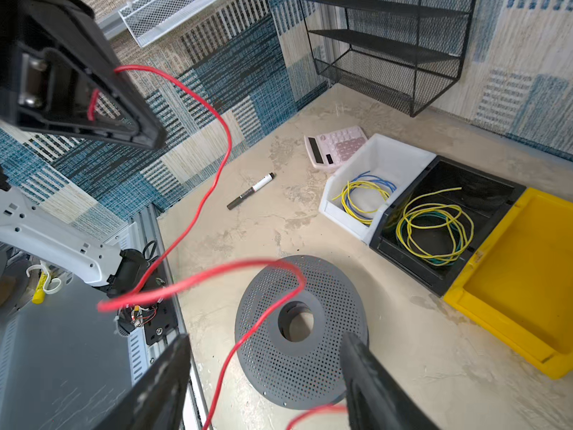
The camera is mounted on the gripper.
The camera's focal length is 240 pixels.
* **measured distance the pink calculator @ column 335, row 147 to the spot at pixel column 318, row 108:** 21.3 cm.
* **the pink calculator @ column 335, row 147 range from camera:** 60.2 cm.
* **farther from viewpoint the spot at pixel column 468, row 40 vs the spot at pixel column 255, row 171:** The spot at pixel column 255, row 171.
* **estimated depth of the grey perforated spool @ column 301, row 326:** 42.2 cm.
* **the spot at pixel column 318, row 108 vs the spot at pixel column 419, row 260 farther:** The spot at pixel column 318, row 108.
